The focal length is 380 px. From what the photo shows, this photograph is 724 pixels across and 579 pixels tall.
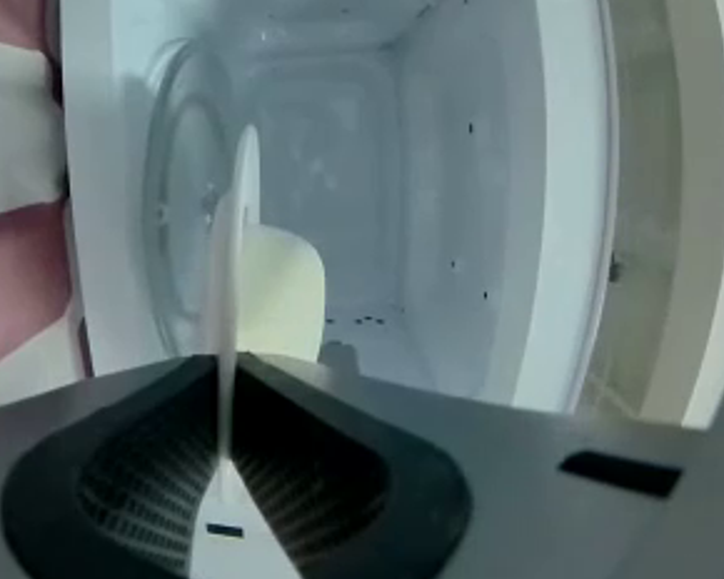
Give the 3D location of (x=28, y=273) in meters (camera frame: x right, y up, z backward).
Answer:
(-0.144, -0.003, -0.127)

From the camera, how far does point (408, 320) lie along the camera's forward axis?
0.414 meters

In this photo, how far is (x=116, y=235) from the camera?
0.138 meters

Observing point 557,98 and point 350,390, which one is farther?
point 557,98

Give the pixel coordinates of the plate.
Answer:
(230,270)

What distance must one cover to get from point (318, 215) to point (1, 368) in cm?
33.2

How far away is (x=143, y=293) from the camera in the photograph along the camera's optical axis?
0.516 feet

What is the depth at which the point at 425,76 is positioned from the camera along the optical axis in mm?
288

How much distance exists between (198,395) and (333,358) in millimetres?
254

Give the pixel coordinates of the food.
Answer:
[280, 290]

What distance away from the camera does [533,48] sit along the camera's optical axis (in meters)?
0.141

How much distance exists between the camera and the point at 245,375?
104 millimetres

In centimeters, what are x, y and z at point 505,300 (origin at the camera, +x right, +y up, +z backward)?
(7.1, -0.7, -20.2)

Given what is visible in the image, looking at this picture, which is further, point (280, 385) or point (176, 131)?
point (176, 131)

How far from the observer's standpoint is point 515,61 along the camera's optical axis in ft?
0.507

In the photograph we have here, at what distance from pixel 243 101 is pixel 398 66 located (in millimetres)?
164

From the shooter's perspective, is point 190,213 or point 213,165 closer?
point 190,213

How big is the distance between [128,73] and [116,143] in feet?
0.112

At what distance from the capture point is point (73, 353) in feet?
0.554
